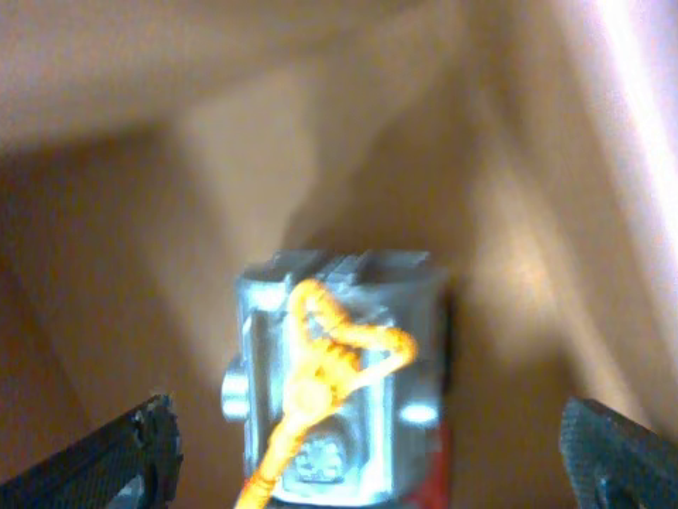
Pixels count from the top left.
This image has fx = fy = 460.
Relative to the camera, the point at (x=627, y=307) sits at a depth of 15 cm.
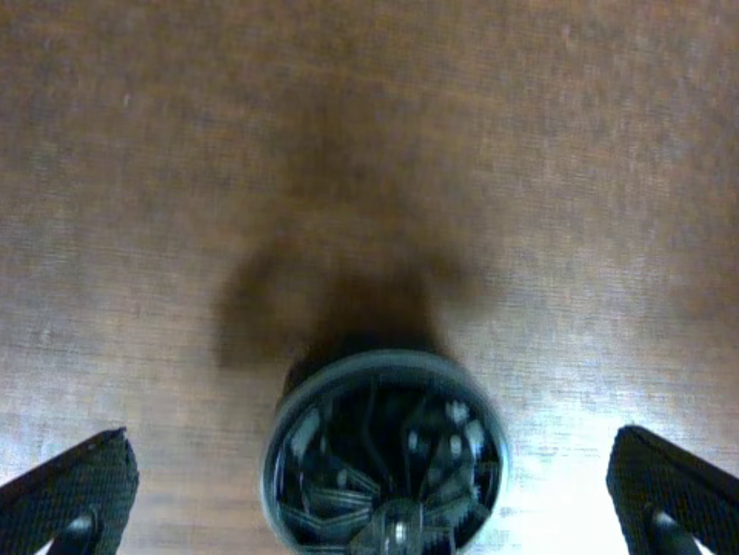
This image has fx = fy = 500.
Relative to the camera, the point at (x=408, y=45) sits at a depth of 11 cm.
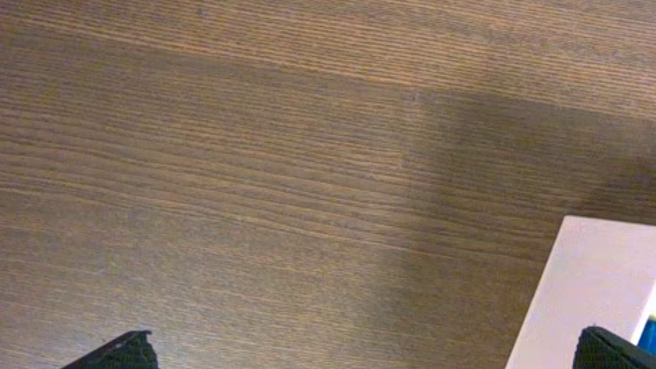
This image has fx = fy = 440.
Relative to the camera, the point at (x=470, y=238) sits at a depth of 27 cm.
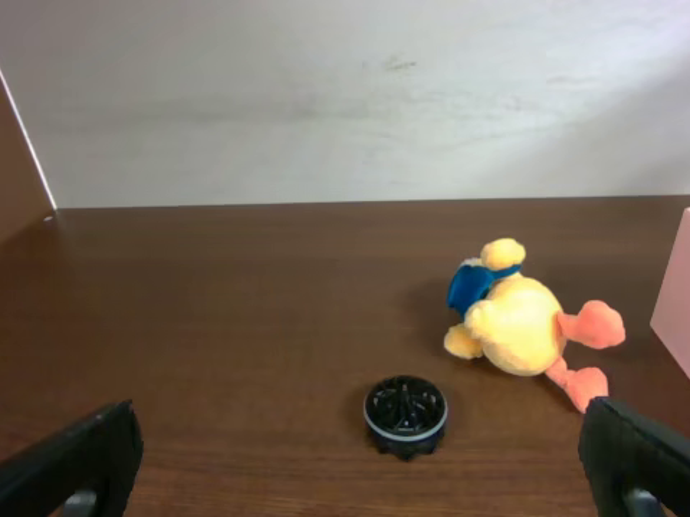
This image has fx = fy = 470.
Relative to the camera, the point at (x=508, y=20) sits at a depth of 50 cm.
